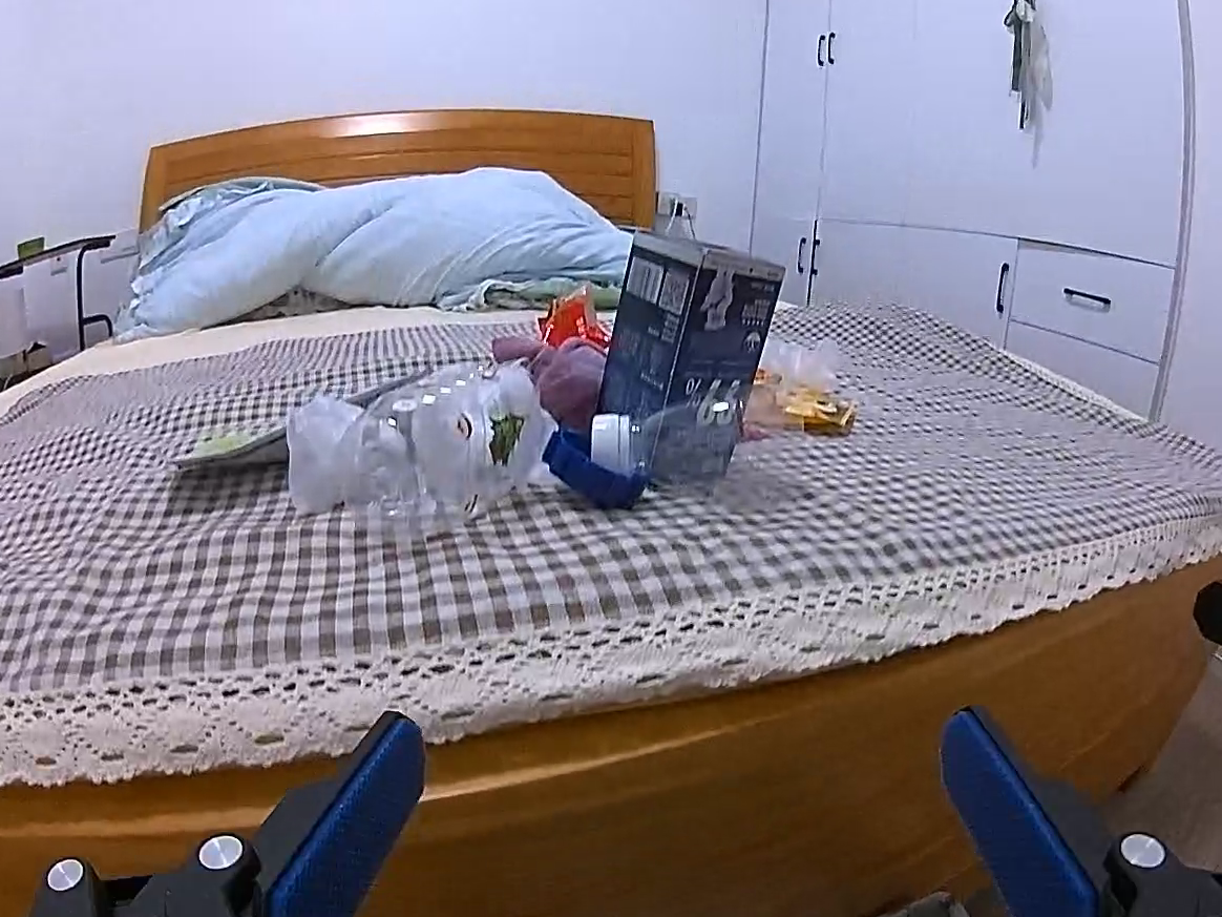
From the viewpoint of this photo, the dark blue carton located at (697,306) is 306 millimeters away.
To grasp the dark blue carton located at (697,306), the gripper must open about 83 millimeters.
